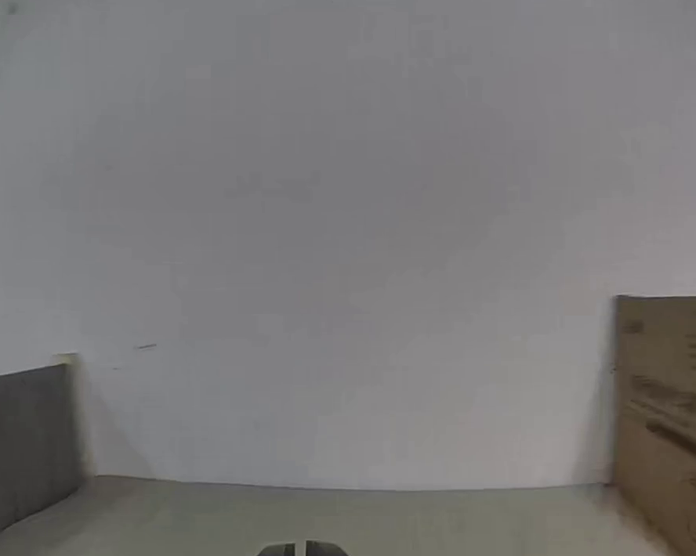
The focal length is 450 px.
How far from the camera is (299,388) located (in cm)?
109.9

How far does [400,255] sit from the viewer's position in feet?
3.613

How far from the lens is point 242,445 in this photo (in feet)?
3.607

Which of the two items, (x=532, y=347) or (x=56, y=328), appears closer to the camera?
(x=532, y=347)

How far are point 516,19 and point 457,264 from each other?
743 millimetres

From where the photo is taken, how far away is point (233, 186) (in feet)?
3.760

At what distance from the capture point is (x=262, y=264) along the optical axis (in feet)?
3.700

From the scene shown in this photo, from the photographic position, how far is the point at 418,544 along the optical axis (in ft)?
2.469

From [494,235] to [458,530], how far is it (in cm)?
69.6

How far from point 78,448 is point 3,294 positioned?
0.604 meters

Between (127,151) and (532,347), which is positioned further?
(127,151)

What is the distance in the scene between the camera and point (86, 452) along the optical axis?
3.641 ft

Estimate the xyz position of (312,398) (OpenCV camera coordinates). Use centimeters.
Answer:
(-8.9, 30.5, 109.4)

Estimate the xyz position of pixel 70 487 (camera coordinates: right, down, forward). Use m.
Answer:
(-0.785, 0.568, 0.987)

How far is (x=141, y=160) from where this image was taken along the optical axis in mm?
1174

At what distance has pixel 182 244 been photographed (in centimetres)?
114.9

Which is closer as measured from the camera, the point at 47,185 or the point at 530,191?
the point at 530,191

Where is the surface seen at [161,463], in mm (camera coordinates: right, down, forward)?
(-534, 522, 1114)

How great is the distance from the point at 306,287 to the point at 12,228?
1025 millimetres

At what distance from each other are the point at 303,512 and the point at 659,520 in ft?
2.670

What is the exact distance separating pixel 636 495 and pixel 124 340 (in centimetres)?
140.9
